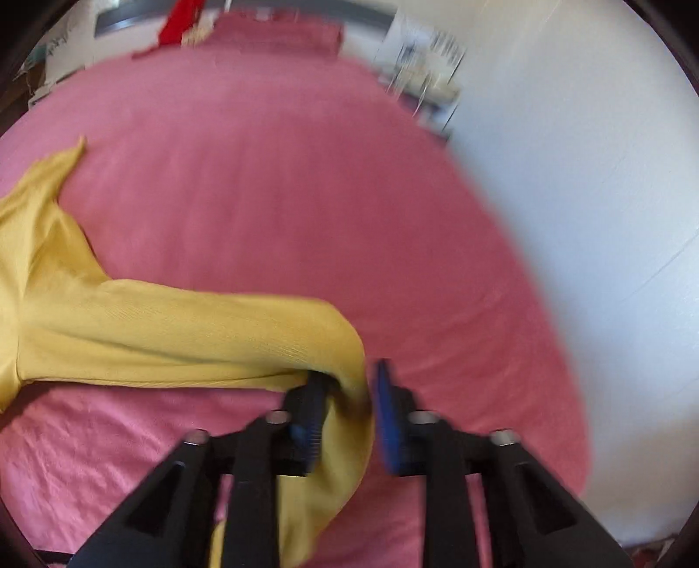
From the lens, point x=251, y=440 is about 6.6 cm away.
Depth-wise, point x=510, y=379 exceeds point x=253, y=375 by 9.0 cm.
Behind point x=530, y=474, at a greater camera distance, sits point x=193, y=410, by 8.7 cm.
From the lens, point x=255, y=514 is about 4.2 cm away.
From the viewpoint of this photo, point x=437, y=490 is 5.0 cm away.
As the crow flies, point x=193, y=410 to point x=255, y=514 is 12.7 cm.
